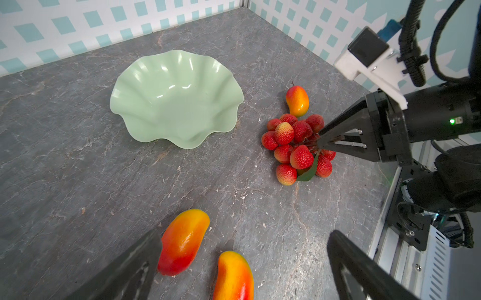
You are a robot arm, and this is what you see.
In the wrist-mounted camera's picture, how far above or below the tool's aim does the fruit bowl located at (x=177, y=96) appear?
0.4 inches up.
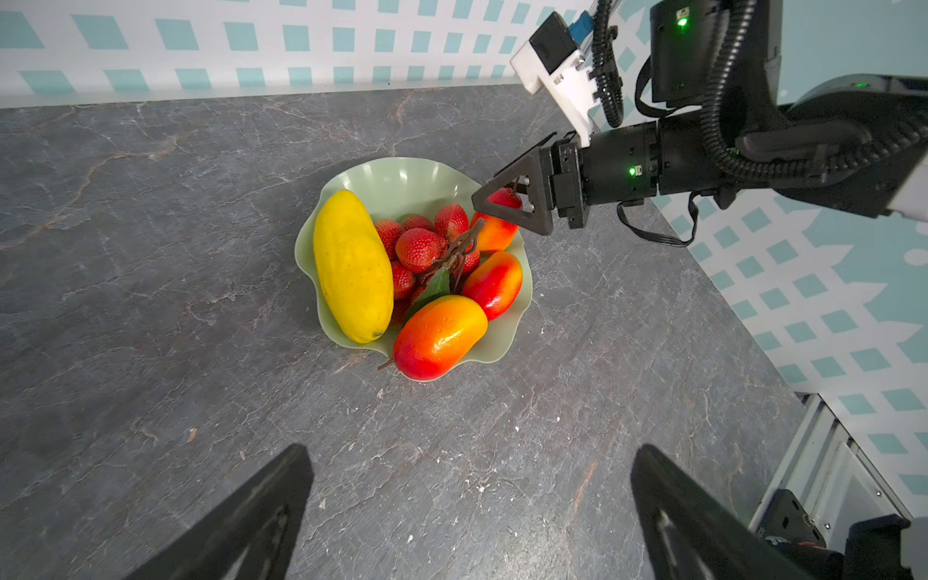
In the wrist-mounted camera's picture, how far above or below the tool's aim does the shallow pale green wavy-rimmed bowl located at (x=398, y=186) appear?
0.6 inches up.
